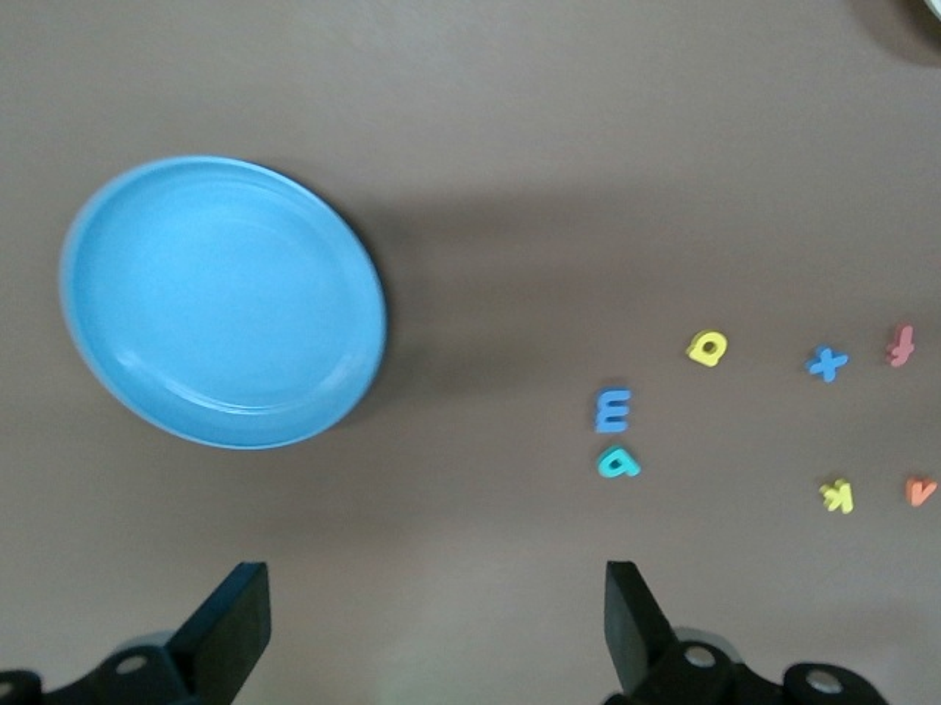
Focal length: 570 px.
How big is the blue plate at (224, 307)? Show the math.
True span: about 20.0 cm
Opposite edges: (65, 250), (382, 355)
Span in pixels = sqrt((382 - 65)^2 + (355 - 250)^2) = 334 px
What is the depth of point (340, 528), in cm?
46.7
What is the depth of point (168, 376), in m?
0.396
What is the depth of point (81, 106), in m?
0.335
